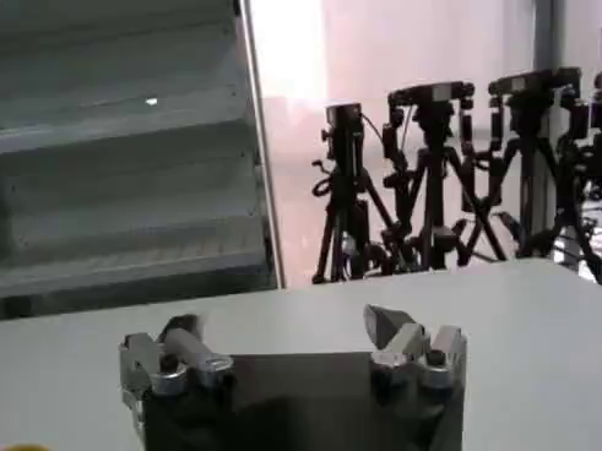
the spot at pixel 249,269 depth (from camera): 1.4 m.
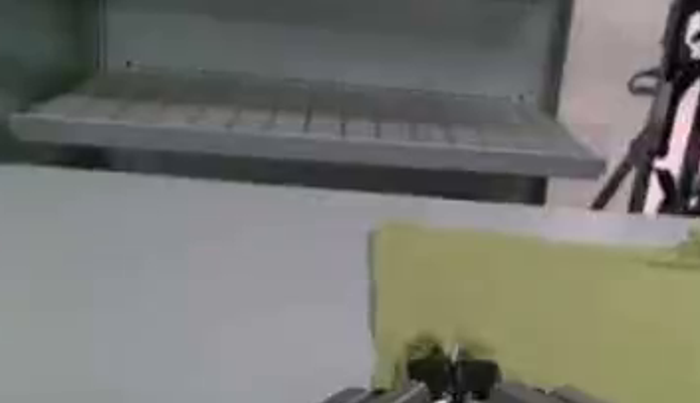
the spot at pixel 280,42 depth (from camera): 1.3 m.
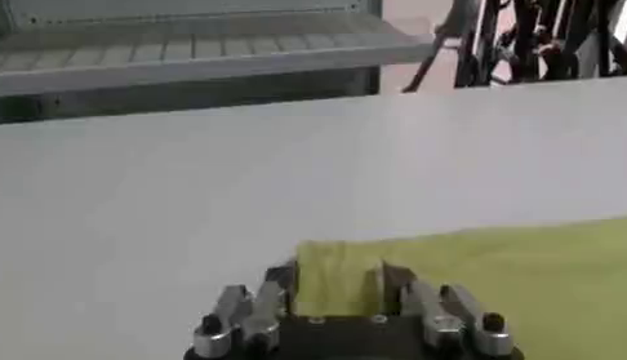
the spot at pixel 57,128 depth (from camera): 0.4 m.
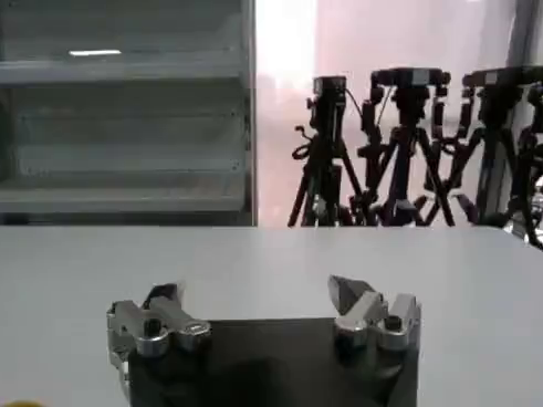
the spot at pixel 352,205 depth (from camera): 1.2 m.
